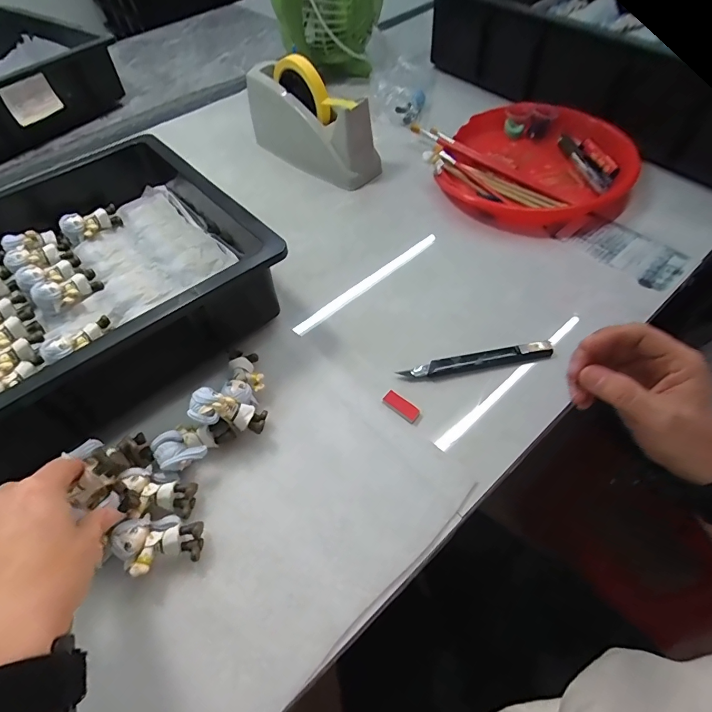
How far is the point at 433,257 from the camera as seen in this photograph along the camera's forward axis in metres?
0.464

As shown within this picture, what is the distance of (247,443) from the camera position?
36.5 centimetres

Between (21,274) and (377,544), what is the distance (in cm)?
43.4

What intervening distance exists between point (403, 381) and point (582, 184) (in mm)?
381

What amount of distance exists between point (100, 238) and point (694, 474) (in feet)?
2.020

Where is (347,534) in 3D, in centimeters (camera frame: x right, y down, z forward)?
(-0.6, 13.3, 31.3)

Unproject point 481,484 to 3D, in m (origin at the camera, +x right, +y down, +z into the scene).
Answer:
(0.101, 0.104, 0.341)

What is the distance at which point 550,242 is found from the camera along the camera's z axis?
0.493m

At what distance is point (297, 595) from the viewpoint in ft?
0.967

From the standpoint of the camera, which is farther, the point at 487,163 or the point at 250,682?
the point at 487,163

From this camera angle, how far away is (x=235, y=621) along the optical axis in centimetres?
29.1

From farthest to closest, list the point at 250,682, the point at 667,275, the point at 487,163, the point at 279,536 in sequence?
the point at 487,163, the point at 667,275, the point at 279,536, the point at 250,682

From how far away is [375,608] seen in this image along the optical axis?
0.292m

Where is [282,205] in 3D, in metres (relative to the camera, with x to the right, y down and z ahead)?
(-0.101, -0.208, 0.582)

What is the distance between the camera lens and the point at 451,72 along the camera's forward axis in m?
0.757

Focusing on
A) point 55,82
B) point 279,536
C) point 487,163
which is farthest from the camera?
point 55,82

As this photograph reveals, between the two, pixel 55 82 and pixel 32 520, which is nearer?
pixel 32 520

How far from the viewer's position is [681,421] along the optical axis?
0.273 meters

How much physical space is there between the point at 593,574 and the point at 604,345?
2.372ft

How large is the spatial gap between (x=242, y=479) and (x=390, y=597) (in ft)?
0.473

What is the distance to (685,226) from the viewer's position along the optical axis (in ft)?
1.736

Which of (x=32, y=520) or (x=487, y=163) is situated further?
(x=487, y=163)

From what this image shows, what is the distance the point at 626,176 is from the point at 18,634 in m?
0.672
